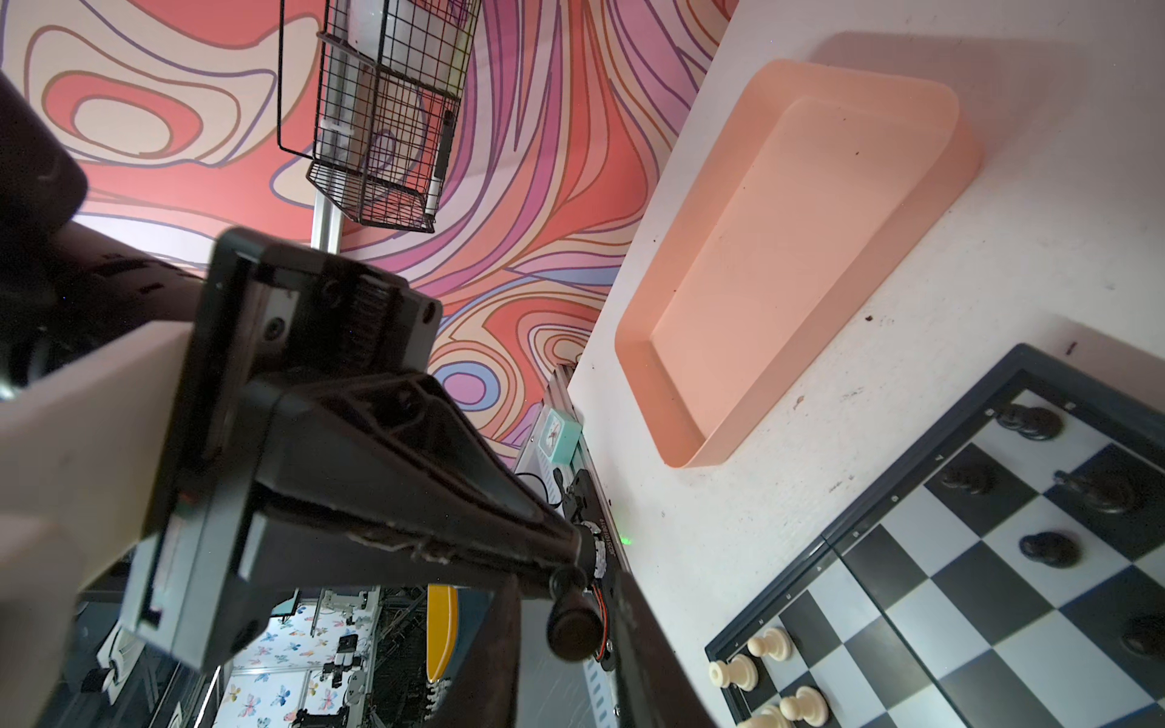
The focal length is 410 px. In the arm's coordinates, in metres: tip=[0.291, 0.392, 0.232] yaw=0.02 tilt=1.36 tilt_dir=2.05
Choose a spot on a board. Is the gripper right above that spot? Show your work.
Board: pixel (940, 630)
Going straight down, the gripper lands at: (567, 596)
Offset right in the picture ~ -0.018 m, ignoring height (the point only appears right of the landing spot because of the viewpoint)
Offset up in the picture ~ -0.003 m
Picture right, in the arm's axes = (cos(yaw), sin(yaw)) = (cos(0.02), sin(0.02)) = (1.000, 0.020)
Picture up, in the arm's axes = (-sin(yaw), cos(yaw)) = (-0.020, 1.000)
Move = offset right * picture right + offset up * picture up = -0.018 * (1.000, 0.020) + (-0.003) * (-0.020, 1.000) = (-0.018, -0.003) m
Target = tip + move = (0.291, 0.392) + (-0.018, -0.003) = (0.273, 0.389) m
Length of the move = sqrt((-0.018)**2 + (-0.003)**2) = 0.018 m
Lined up (within 0.02 m)? 0.018 < 0.02, so yes
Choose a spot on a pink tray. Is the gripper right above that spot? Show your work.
Pink tray: pixel (847, 155)
Going straight down, the gripper lands at: (567, 596)
Offset right in the picture ~ 0.044 m
Offset up in the picture ~ 0.259 m
Picture right, in the arm's axes = (cos(yaw), sin(yaw)) = (cos(0.02), sin(0.02)) = (1.000, 0.020)
Picture up, in the arm's axes = (-sin(yaw), cos(yaw)) = (-0.020, 1.000)
Move = offset right * picture right + offset up * picture up = 0.044 * (1.000, 0.020) + 0.259 * (-0.020, 1.000) = (0.039, 0.260) m
Target = tip + move = (0.291, 0.392) + (0.039, 0.260) = (0.330, 0.652) m
Length of the move = sqrt(0.039**2 + 0.260**2) = 0.263 m
Lined up (within 0.02 m)? 0.263 >= 0.02, so no
